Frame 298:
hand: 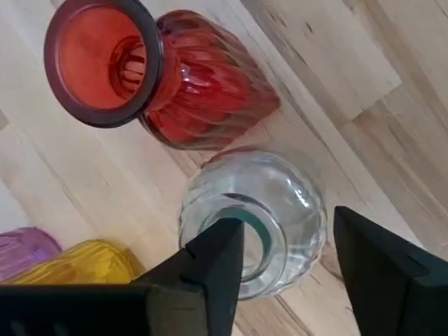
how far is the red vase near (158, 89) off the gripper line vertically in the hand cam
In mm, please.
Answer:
47 millimeters up
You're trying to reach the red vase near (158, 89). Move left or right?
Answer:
Left
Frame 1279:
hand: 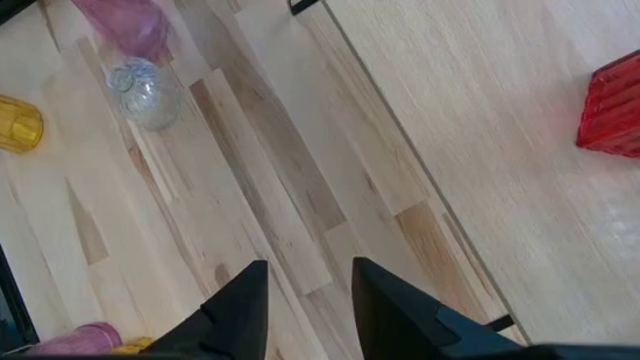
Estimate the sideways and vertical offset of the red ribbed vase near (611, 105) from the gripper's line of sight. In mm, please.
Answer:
187 millimeters to the right, 37 millimeters up
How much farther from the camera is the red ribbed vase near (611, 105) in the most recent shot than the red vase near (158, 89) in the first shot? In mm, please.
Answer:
135 millimeters
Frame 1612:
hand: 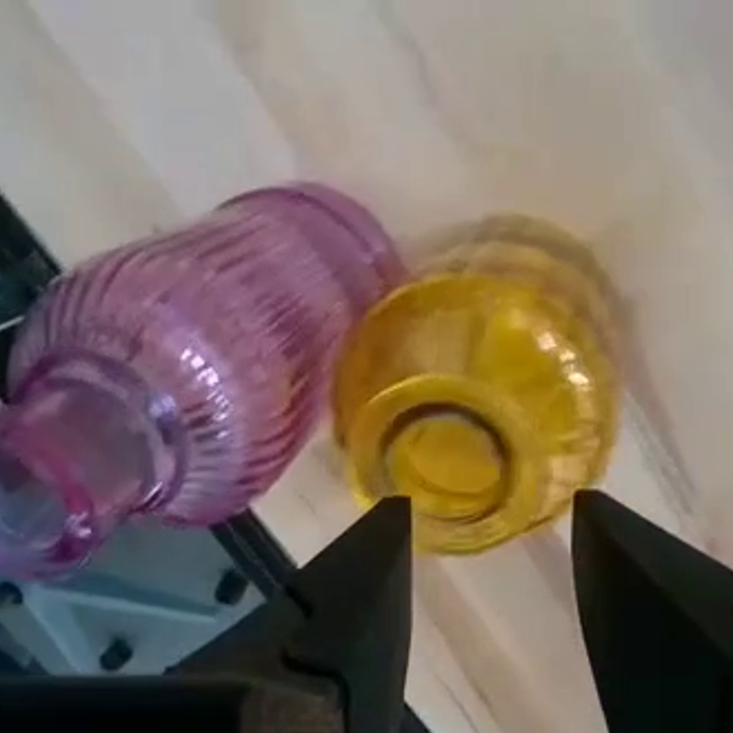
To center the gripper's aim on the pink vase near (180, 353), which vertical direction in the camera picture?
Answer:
Up
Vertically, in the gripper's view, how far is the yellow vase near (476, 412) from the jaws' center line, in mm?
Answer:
8 millimeters up
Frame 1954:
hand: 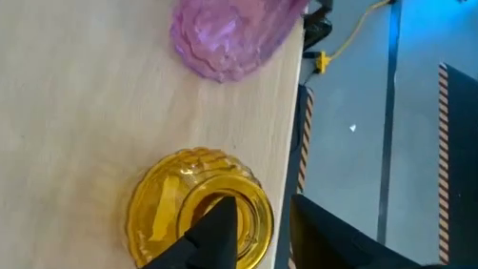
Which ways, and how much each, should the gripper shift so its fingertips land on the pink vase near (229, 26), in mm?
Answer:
14 millimeters to the left, 63 millimeters up, 87 millimeters forward
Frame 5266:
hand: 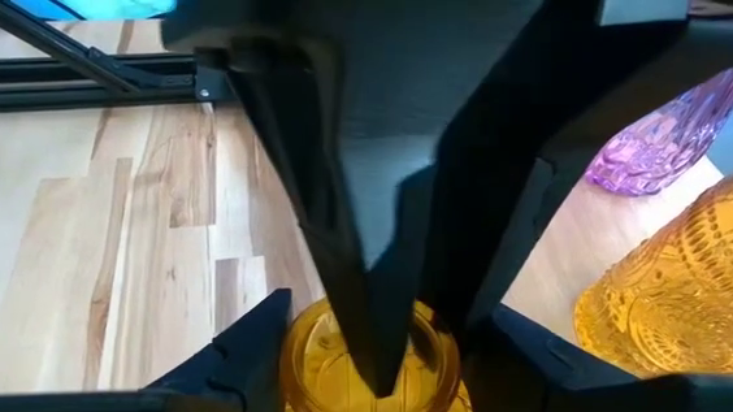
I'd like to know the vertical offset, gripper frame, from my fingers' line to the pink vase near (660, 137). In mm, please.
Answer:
26 millimeters up
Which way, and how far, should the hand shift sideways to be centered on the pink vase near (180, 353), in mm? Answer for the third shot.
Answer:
58 millimeters to the left
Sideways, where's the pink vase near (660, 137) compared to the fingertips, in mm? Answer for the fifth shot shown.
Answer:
166 millimeters to the right
